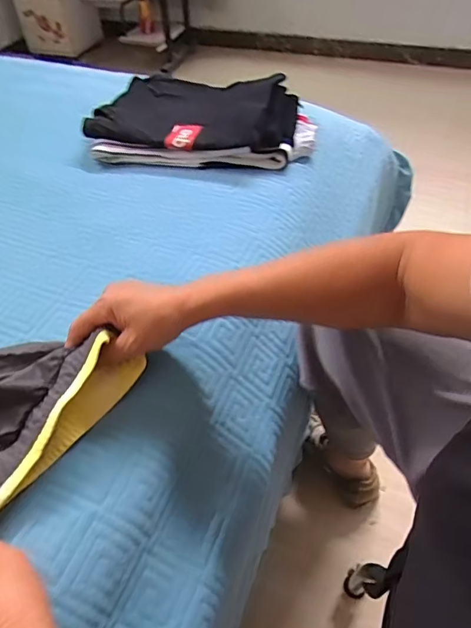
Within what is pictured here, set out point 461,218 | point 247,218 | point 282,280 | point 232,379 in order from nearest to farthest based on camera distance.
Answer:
point 282,280, point 232,379, point 247,218, point 461,218

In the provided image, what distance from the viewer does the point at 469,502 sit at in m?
0.28

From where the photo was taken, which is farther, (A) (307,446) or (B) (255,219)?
(A) (307,446)

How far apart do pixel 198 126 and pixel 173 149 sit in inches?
2.54

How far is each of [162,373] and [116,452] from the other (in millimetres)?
91

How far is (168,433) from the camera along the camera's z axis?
0.46 m

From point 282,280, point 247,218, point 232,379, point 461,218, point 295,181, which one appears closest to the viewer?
point 282,280

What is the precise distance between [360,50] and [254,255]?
7.095ft

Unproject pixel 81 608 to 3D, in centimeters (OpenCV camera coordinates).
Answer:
(-12.4, 23.6, 35.7)

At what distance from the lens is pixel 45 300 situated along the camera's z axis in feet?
1.87

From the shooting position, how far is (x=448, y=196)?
1480mm

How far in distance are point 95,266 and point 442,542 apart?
499mm

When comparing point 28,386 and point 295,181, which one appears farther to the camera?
point 295,181

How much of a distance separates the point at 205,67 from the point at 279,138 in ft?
6.91

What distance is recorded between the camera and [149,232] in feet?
2.10

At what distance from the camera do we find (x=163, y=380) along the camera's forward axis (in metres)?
0.47

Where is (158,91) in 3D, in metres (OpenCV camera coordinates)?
(-0.152, -0.437, 0.872)

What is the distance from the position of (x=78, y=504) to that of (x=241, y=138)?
58.1 centimetres

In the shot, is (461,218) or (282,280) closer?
(282,280)

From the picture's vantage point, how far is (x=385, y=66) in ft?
7.15

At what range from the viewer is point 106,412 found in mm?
446

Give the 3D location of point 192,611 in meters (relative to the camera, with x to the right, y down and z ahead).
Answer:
(-0.040, 0.274, 0.410)

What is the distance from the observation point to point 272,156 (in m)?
0.73
